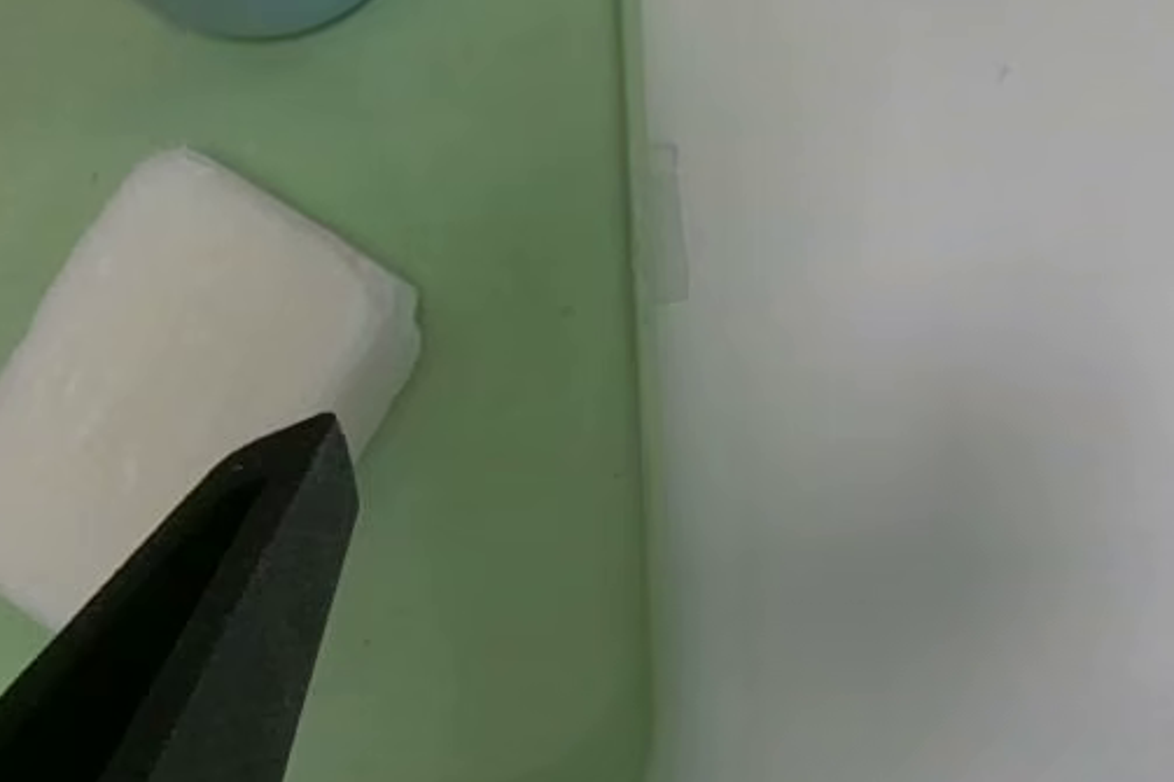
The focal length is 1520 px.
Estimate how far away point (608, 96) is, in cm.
29.1
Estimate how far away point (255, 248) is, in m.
0.266
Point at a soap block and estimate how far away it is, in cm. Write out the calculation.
Pixel: (218, 325)
Edges: (42, 623), (304, 217)
Size in the image = √((304 - 42)² + (623 - 217)²) = 483 px
Physical size ≈ 8.4 cm
Distance = focal length · physical size / size in the image = 1520 · 8.4 / 483 = 26.4 cm
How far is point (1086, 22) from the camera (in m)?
0.281
